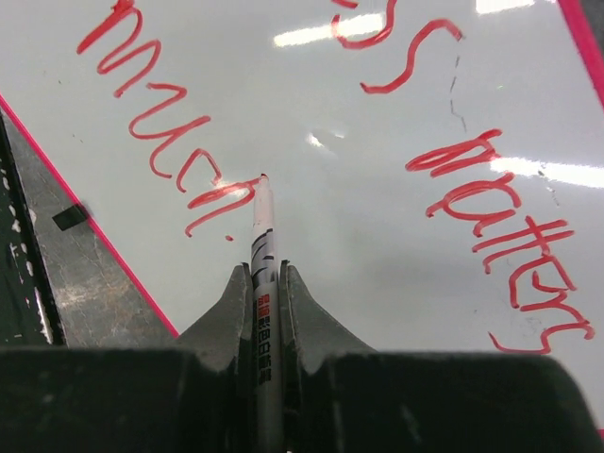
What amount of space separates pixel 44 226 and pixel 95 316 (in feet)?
0.268

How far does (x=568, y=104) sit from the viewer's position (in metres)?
0.179

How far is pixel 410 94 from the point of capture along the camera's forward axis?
194 mm

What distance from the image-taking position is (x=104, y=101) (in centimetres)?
24.2

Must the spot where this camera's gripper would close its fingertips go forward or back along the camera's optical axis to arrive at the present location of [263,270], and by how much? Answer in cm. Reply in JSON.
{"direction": "back", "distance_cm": 1.9}

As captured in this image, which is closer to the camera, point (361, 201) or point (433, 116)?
point (433, 116)

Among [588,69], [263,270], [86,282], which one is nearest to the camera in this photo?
[263,270]

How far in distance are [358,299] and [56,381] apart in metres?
0.225

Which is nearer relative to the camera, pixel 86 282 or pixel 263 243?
pixel 263 243

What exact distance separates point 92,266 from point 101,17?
0.184m

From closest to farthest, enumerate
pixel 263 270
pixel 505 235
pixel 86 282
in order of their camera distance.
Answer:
pixel 263 270, pixel 505 235, pixel 86 282

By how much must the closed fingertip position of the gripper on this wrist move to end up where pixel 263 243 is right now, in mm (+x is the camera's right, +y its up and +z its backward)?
(-3, 11, -2)

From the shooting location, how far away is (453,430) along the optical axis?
0.104ft

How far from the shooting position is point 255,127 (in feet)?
0.727

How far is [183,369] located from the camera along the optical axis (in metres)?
0.033

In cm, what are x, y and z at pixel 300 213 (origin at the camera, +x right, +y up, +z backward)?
(-0.1, 0.7, -23.5)

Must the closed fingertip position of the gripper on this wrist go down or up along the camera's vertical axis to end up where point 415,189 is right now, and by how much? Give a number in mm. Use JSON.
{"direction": "up", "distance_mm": 36}

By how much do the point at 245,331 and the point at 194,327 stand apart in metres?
0.012

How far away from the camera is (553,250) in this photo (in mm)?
206

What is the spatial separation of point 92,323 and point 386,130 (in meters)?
0.269

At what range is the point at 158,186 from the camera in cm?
25.6

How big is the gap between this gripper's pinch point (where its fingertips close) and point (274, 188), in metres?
0.093

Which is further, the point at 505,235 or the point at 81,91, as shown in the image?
the point at 81,91

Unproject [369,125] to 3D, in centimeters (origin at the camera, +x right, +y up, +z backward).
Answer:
(3.3, 5.0, -20.4)

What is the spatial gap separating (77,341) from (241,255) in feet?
0.551

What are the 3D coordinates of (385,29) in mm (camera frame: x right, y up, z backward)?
(37, 88, -185)

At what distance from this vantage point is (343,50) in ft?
0.635
